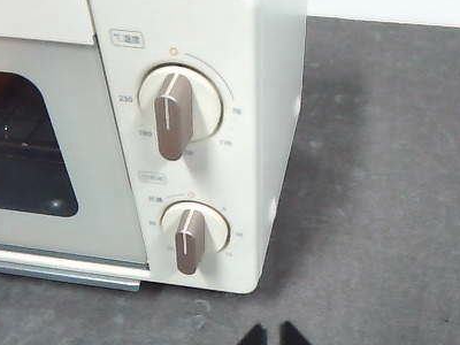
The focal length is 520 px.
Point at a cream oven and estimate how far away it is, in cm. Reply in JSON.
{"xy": [98, 101], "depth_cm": 23.0}
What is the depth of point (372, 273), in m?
0.357
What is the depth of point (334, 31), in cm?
63.5
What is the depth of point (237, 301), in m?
0.336
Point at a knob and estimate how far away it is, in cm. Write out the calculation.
Pixel: (183, 104)
Opposite edges: (151, 73), (200, 138)
Span in the image = √((200 − 151)² + (138 − 73)²) = 81 px
Real span ≈ 3.4 cm
Distance from the camera = focal length × real span ÷ span in the image = 520 × 3.4 ÷ 81 = 21.8 cm
